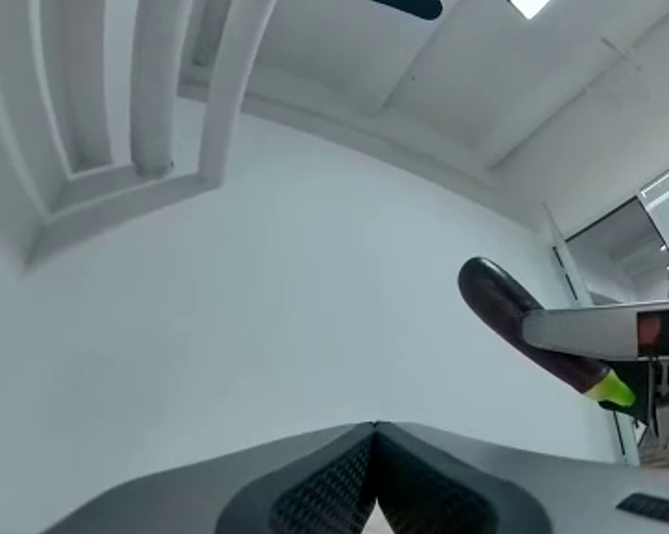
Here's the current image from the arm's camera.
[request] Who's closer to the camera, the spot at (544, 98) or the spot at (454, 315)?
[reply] The spot at (454, 315).
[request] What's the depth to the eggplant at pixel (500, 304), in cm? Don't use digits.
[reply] Eighteen centimetres.
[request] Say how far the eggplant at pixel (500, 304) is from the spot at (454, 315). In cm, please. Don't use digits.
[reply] One hundred eighteen centimetres.
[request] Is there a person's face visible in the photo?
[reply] No, there is not.
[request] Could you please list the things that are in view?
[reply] The view includes a dark purple eggplant with a green end, a pale wall, a white ceiling with pipes or beams, a bright light, a glass-paned frame, and gripper parts with textured dark pads.
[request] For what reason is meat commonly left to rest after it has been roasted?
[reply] Resting allows the juices to settle within the meat, so that less liquid is lost when it is carved.
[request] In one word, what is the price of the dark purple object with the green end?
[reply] Unknown
